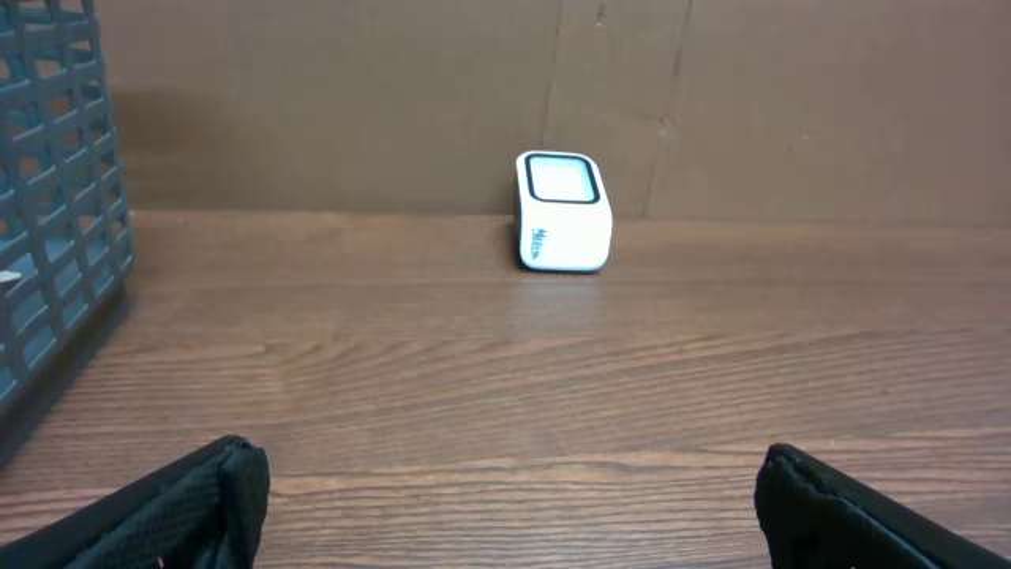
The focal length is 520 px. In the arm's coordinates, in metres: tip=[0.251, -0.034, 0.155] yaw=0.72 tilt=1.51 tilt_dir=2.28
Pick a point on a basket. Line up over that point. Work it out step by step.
Basket: pixel (65, 220)
Going straight down, the gripper lands: below the picture
Error right in the picture ≈ -0.258 m
Error up in the picture ≈ 0.217 m
Picture right, in the arm's axes = (cos(yaw), sin(yaw)) = (cos(0.72), sin(0.72)) = (0.752, 0.659)
Picture up, in the arm's axes = (-sin(yaw), cos(yaw)) = (-0.659, 0.752)
Move = error right * picture right + error up * picture up = -0.258 * (0.752, 0.659) + 0.217 * (-0.659, 0.752) = (-0.337, -0.007) m
Target = tip + move = (0.251, -0.034) + (-0.337, -0.007) = (-0.086, -0.041) m
Length of the move = sqrt((-0.337)^2 + (-0.007)^2) = 0.337 m
Lined up before moving (within 0.02 m)? 0.337 >= 0.02, so no
